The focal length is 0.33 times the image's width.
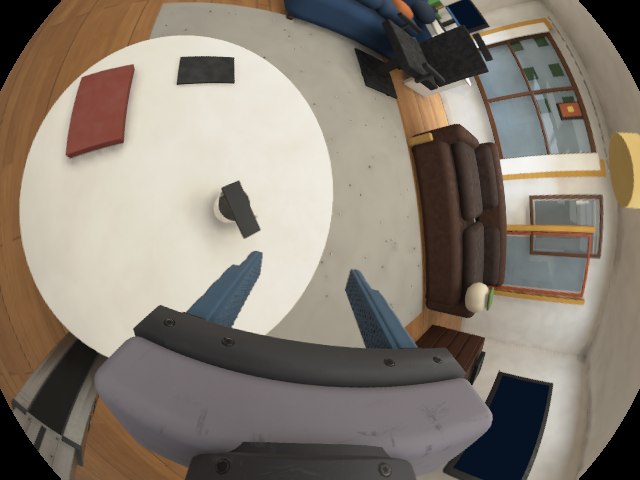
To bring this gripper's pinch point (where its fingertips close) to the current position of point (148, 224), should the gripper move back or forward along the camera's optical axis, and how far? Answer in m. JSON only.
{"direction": "forward", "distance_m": 0.236}

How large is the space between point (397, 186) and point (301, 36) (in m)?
1.560

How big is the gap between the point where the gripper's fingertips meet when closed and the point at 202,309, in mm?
124

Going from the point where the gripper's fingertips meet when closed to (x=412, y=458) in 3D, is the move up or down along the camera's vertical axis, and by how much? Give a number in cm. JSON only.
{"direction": "down", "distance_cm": 2.7}

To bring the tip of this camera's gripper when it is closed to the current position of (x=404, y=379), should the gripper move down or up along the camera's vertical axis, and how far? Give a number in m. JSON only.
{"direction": "down", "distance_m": 0.017}

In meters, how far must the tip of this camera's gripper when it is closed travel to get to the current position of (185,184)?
0.501

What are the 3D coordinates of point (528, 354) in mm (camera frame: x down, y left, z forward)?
(1922, -3500, 1937)

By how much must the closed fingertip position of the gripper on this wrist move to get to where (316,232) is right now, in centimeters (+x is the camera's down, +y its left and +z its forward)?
(-5.8, -0.2, 55.0)

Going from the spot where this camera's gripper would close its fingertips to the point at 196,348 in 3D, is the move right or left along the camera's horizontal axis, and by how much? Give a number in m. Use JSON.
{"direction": "left", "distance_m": 0.025}

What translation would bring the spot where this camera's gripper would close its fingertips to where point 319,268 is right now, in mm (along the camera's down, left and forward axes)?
(145, -12, 1105)

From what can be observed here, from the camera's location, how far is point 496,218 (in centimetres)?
187.1

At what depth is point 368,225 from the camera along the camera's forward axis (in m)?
1.554

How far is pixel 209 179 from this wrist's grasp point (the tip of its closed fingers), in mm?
494

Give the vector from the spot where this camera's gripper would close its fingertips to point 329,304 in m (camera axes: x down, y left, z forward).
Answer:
(0.397, -0.078, 1.160)

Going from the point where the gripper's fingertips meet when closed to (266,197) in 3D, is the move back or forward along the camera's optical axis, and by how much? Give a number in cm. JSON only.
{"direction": "forward", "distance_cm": 43.8}

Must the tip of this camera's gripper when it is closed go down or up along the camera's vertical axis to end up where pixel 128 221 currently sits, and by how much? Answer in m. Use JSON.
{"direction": "up", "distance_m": 0.081}

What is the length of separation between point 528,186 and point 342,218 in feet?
9.935

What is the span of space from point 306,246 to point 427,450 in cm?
70.6

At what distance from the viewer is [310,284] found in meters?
1.276

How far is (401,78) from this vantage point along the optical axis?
77.40 inches
